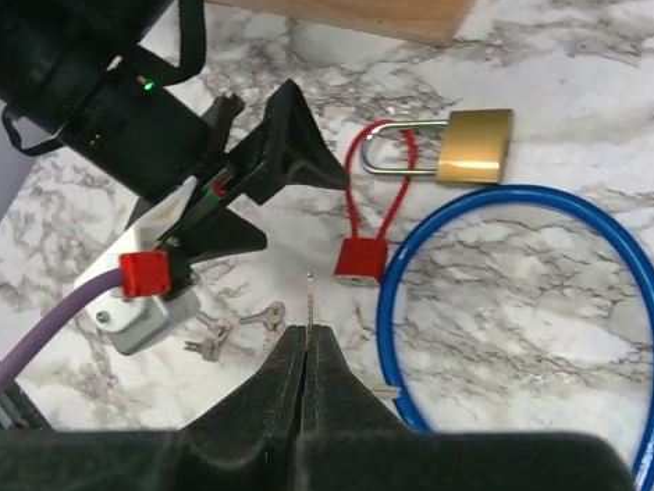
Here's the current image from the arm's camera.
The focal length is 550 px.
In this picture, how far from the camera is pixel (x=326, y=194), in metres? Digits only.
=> 0.453
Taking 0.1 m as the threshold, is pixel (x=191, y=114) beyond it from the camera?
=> yes
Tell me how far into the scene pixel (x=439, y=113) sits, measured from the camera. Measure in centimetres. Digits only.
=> 42.6
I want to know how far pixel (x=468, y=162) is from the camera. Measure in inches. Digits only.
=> 15.0
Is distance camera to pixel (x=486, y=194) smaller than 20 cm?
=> no
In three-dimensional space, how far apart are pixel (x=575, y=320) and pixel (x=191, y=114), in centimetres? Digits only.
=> 25.3
